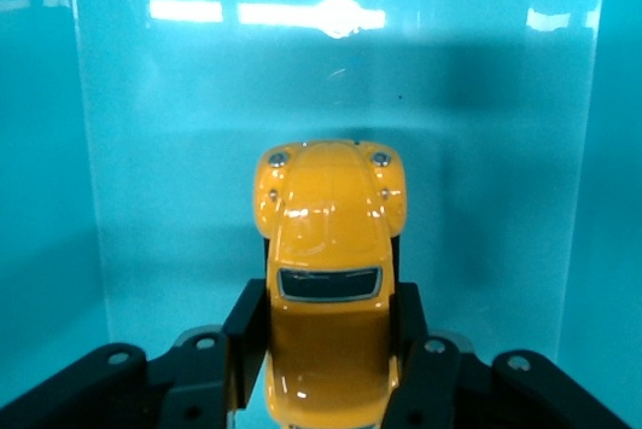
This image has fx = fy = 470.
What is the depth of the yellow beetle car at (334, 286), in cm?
14.0
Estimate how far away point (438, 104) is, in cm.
20.5
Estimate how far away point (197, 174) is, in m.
0.212
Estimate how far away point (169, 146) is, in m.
0.209
